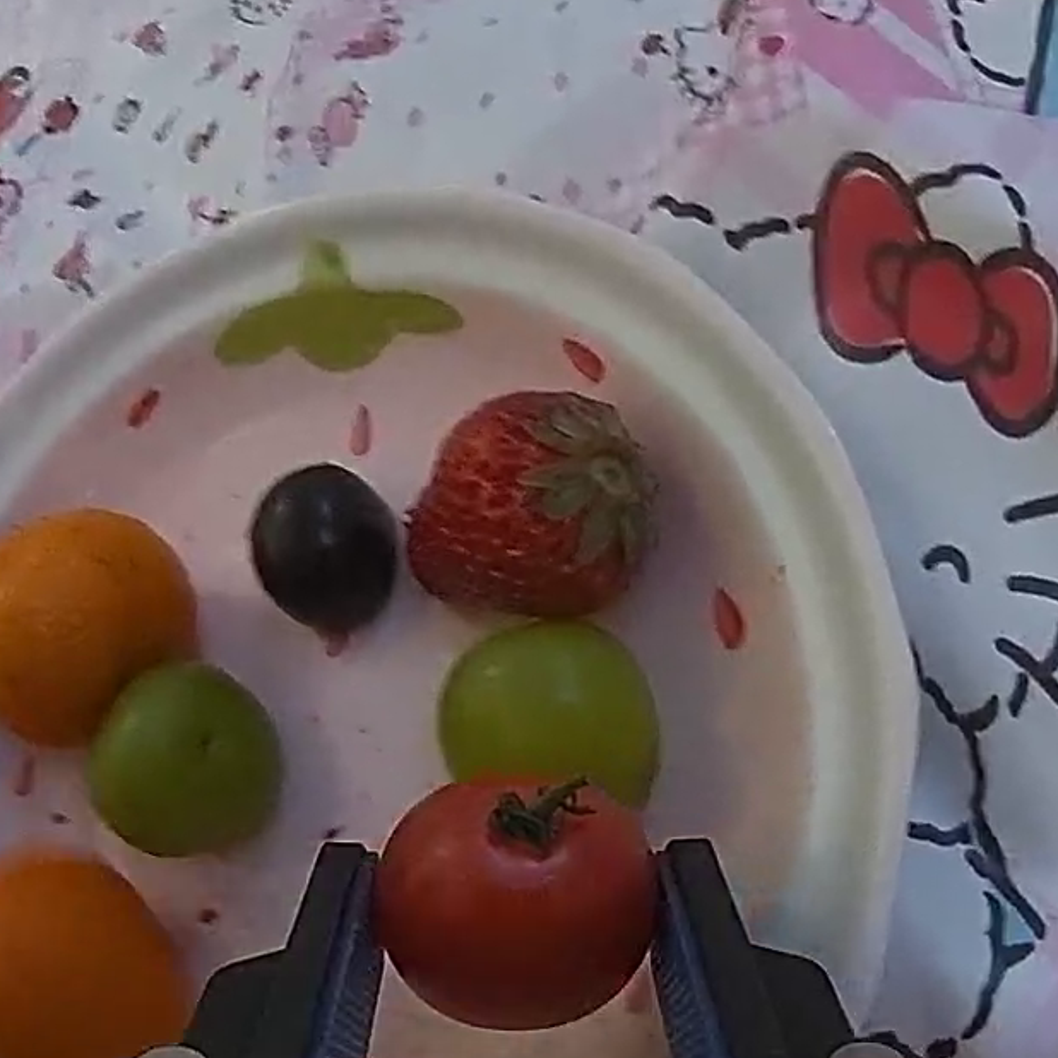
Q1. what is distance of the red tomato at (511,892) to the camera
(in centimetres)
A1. 10.2 centimeters

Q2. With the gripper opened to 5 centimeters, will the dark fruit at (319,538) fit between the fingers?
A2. yep

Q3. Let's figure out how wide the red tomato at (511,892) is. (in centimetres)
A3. 2.9 centimeters

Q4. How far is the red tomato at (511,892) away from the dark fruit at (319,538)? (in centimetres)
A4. 8.8 centimeters

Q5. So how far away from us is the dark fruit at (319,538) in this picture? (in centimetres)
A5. 17.4 centimeters

